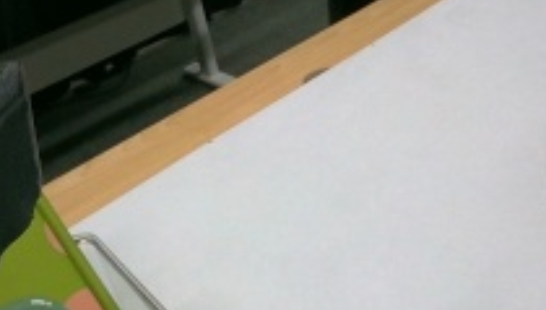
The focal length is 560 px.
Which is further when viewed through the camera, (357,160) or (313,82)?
(313,82)

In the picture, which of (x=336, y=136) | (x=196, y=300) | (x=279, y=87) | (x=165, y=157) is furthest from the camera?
(x=279, y=87)

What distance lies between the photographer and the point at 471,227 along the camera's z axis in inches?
12.69

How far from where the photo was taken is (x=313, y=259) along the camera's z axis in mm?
324

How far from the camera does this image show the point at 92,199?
0.439m

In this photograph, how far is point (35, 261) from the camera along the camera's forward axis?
23.7 centimetres

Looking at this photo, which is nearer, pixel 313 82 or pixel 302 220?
pixel 302 220

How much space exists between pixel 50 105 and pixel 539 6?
6.003 feet

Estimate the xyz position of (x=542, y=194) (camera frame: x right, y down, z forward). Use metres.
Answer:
(0.156, 0.022, 0.335)

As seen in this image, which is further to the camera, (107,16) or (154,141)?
(107,16)

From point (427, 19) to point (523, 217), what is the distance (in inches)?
11.55

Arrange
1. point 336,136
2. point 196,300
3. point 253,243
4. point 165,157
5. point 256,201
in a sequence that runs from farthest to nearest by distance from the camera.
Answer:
point 165,157 → point 336,136 → point 256,201 → point 253,243 → point 196,300

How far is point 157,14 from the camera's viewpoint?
1815mm

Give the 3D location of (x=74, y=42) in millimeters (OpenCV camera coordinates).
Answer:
(-607, -341, 1673)

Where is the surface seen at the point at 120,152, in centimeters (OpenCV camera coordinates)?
(-13.4, -0.3, 49.2)

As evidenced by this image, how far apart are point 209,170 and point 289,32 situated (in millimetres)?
1835

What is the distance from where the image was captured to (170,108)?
6.142ft

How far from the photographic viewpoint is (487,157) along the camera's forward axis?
1.218 feet

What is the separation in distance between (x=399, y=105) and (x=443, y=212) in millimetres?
127

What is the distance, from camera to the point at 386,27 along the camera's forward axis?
1.983 ft

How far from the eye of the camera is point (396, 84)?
0.469m

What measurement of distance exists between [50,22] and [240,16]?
927 mm

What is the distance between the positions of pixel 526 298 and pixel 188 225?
19.7 cm
